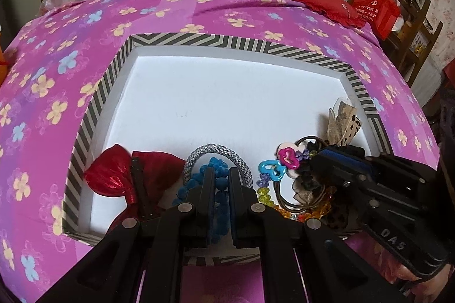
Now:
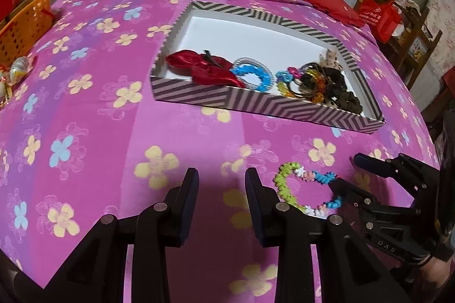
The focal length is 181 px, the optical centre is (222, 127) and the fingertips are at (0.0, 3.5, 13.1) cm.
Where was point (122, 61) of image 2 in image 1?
[50, 157]
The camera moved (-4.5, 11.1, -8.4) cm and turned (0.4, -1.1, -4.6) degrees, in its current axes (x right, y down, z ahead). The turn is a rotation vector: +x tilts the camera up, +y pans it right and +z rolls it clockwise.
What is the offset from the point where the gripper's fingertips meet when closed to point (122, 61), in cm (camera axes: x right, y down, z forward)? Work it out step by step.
Match in image 1: (50, 157)
Lens distortion: too large to triangulate
Estimated depth ≈ 21.5 cm
Right of the camera ≈ -14.2 cm
Down from the camera ≈ -9.3 cm
From the fingertips = (right, down, depth) - fingertips = (-14.2, -9.3, 21.5) - (0.0, 3.5, 13.1) = (-14.2, -12.8, 8.4) cm
Between the fingers? no
